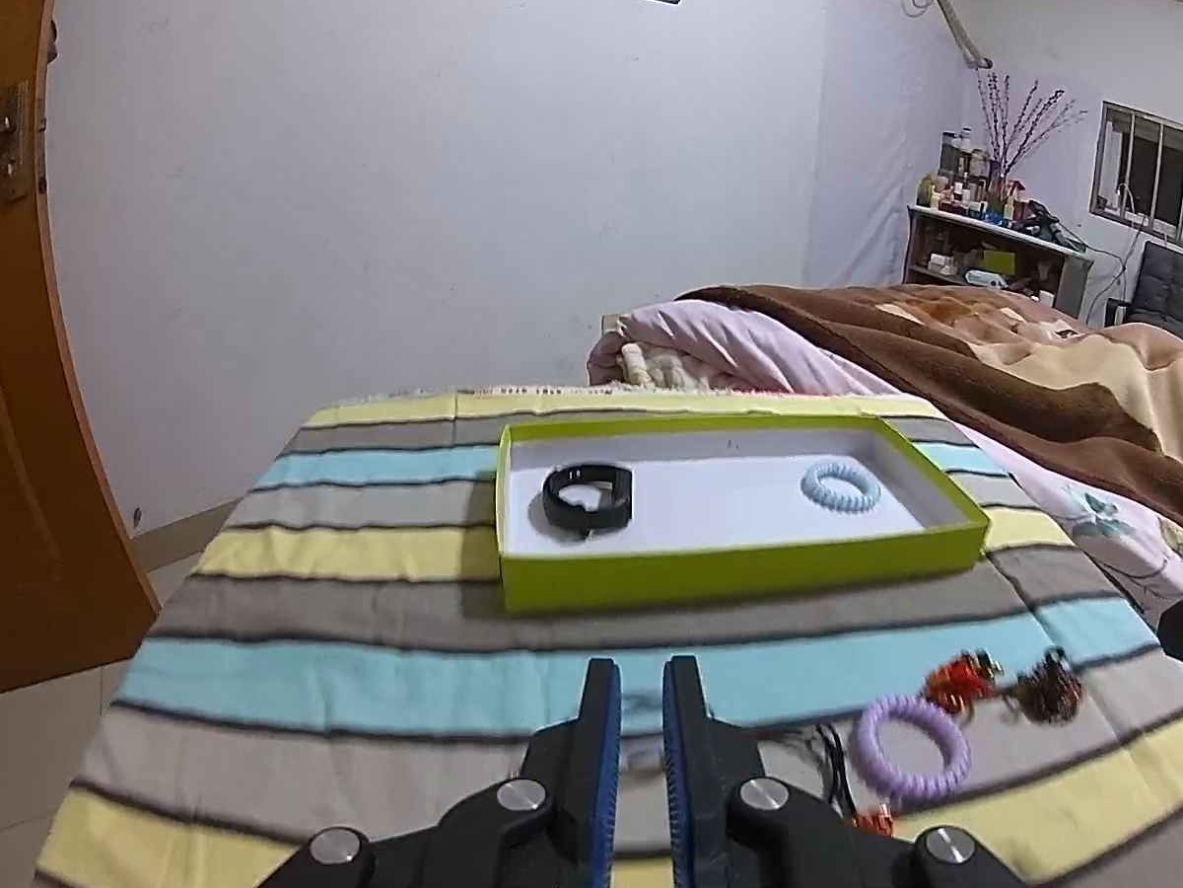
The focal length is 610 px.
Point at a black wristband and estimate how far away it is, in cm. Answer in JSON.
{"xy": [610, 514], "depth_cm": 33.8}
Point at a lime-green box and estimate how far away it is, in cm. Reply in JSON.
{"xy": [599, 572], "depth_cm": 28.0}
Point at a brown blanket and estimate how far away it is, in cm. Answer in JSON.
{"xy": [1120, 407], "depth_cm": 63.1}
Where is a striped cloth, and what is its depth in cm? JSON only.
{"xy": [337, 666], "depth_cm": 24.7}
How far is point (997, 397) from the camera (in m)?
0.68
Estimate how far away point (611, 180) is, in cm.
133.6
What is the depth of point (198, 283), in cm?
90.1
